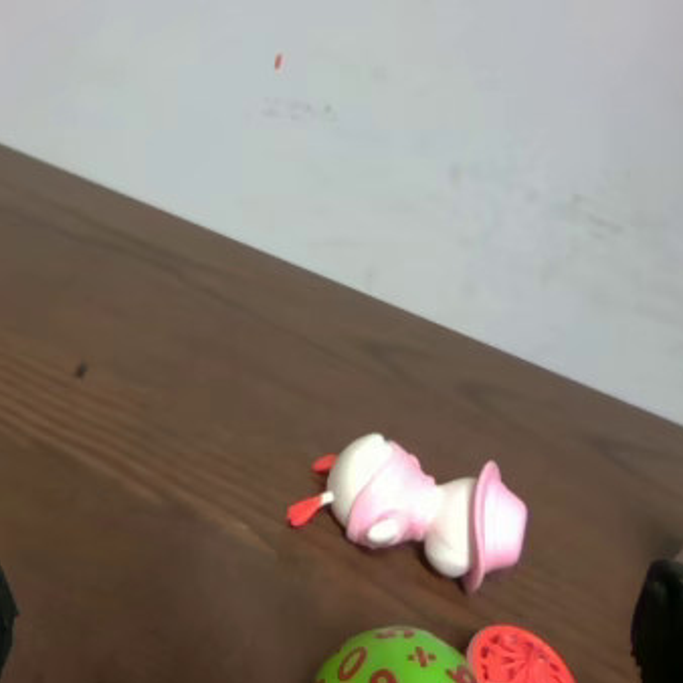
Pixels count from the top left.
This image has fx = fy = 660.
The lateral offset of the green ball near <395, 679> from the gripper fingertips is 2.8 centimetres to the right.
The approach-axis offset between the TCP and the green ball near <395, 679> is 7.8 centimetres.
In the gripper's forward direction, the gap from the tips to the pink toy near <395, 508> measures 19.7 centimetres.
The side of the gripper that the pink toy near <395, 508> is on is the right.
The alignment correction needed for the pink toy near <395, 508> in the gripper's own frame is 4.2 centimetres to the right and 14.0 centimetres down.
